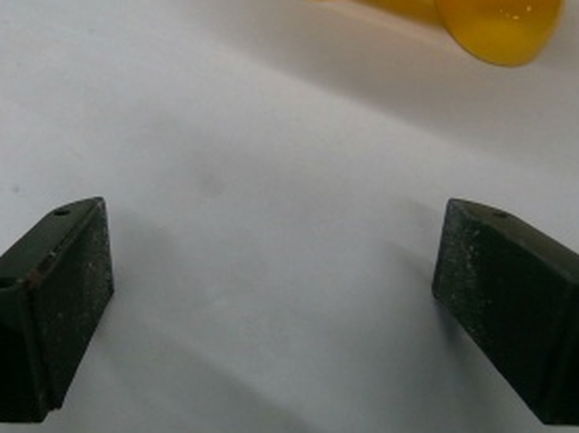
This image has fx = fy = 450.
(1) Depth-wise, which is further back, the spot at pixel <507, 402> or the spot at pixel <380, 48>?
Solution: the spot at pixel <380, 48>
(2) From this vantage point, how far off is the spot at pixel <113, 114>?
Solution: roughly 120 millimetres
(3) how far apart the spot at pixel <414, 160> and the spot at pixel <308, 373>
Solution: roughly 63 millimetres
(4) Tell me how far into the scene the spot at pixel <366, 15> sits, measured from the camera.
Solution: roughly 148 millimetres
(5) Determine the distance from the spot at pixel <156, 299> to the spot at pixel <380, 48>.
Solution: roughly 100 millimetres
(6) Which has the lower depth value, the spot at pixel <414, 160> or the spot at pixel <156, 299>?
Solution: the spot at pixel <156, 299>
